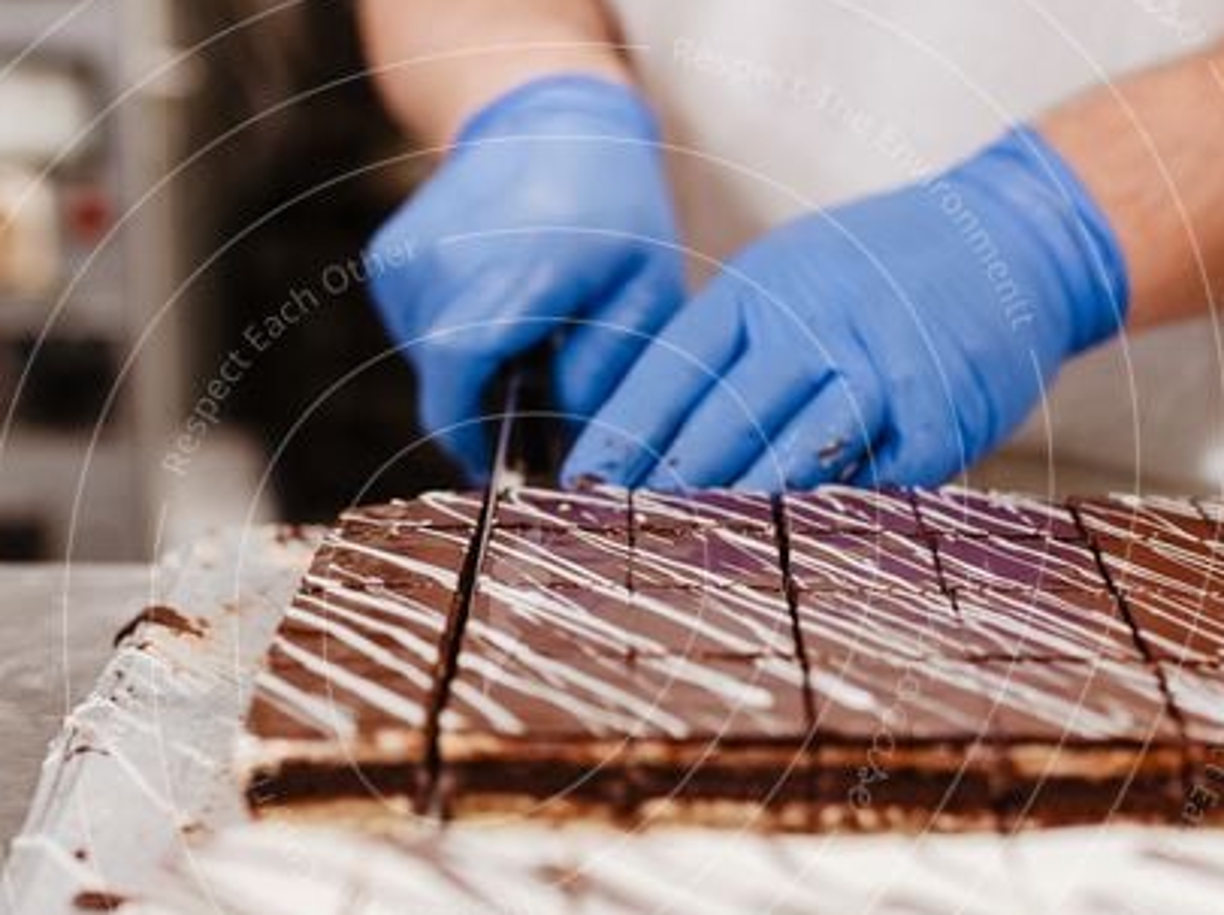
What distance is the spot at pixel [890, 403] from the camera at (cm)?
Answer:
That's 92.8 cm.
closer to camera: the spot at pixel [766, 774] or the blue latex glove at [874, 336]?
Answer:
Looks like the spot at pixel [766, 774].
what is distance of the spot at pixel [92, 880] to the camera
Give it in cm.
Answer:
Around 71.8 cm.
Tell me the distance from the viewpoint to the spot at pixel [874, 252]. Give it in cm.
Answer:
That's 93.5 cm.
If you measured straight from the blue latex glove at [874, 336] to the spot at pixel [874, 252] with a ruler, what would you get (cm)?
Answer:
~3.3 cm
